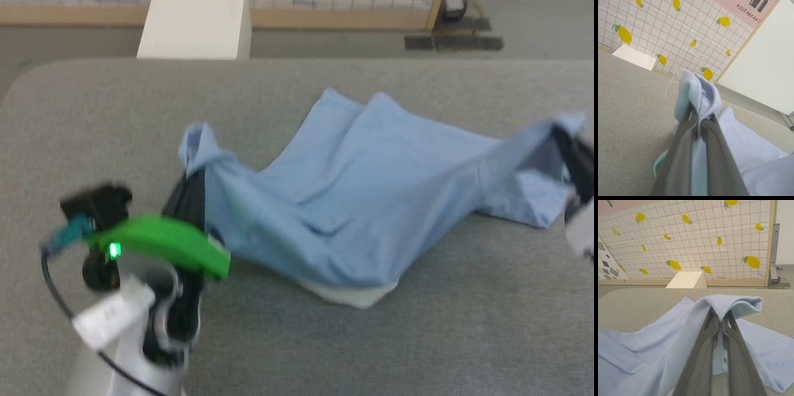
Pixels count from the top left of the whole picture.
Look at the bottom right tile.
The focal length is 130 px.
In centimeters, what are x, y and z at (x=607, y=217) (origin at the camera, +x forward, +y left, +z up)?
(97.9, 60.5, 55.4)

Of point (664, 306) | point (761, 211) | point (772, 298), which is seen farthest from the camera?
point (761, 211)

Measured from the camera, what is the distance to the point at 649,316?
43.5 cm

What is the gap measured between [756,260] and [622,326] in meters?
0.78

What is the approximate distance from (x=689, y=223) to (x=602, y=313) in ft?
2.13

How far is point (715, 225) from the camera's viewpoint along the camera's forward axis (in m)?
0.76

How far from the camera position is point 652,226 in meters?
0.91

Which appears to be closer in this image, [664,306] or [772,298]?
[772,298]

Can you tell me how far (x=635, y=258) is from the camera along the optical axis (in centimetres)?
117.2

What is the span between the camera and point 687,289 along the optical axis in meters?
0.51

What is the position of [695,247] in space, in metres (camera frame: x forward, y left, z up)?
(0.904, -0.001, 0.337)

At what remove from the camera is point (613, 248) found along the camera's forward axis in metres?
1.17

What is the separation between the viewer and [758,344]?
267mm

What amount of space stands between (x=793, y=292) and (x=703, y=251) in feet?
2.17

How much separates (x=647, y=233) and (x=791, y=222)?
940mm

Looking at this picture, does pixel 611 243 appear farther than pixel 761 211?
Yes

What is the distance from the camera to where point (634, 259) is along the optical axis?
46.78 inches
